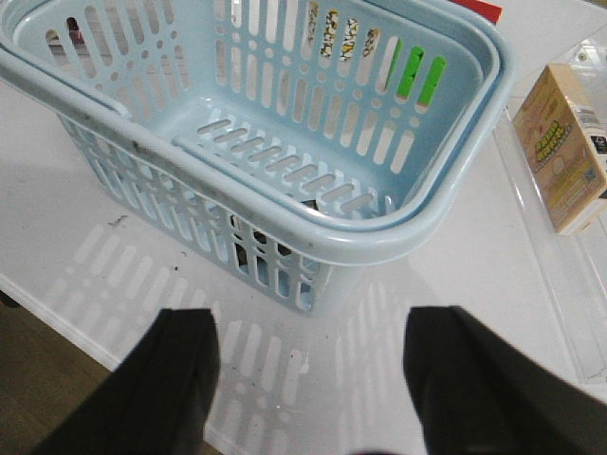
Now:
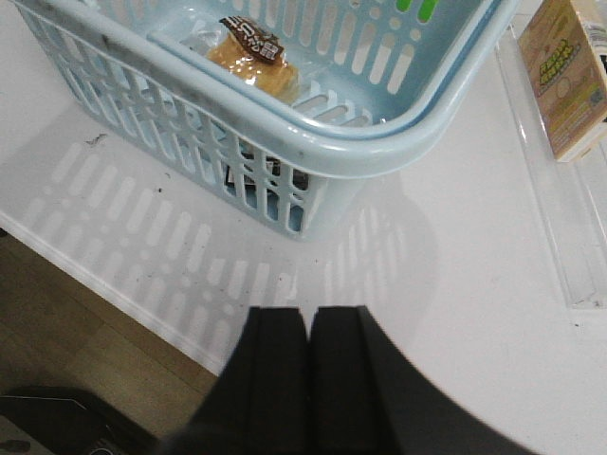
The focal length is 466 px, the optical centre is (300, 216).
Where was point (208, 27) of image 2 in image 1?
[223, 115]
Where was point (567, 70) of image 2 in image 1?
[561, 149]
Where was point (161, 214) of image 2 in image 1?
[177, 292]
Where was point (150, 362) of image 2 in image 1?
hidden
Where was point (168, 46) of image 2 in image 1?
[191, 150]
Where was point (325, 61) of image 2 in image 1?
[332, 143]
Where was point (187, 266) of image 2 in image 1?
hidden
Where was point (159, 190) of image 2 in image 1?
[176, 268]
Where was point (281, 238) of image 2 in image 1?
[292, 314]
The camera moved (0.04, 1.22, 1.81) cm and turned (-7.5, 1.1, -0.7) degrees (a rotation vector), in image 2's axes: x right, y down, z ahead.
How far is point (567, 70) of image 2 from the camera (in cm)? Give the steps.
In image 1: (561, 149)
Lens distortion: small
Corrected for the turn = (561, 149) rotated by (7.5, -1.1, 0.7) degrees = (557, 89)
Disparity in y = 89 - 70 = 19 px
Pixels from centre = 89 - 216 = -127 px
Depth = (focal length · move down - pixels from centre · move ahead) / disparity = (466 · 1.22 - (-127) · 1.81) / 19 = (568.52 - (-229.87)) / 19 = 798.39 / 19 = 42.0 cm
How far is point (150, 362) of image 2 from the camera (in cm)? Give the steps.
In image 1: hidden, so can't triangulate
Depth by eye ≈ 107.0 cm
